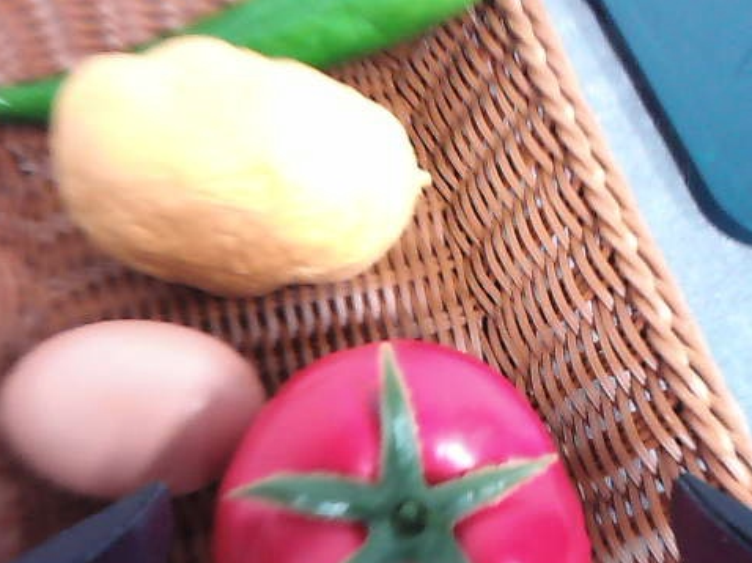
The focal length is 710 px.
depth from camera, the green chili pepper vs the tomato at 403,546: farther
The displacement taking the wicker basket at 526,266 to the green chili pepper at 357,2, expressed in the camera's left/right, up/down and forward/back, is 49 millimeters left, 77 millimeters up and 0 millimeters back.
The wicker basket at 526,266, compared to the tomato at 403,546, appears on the right side in the image.
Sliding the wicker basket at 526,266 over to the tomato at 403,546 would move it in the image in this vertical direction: down.
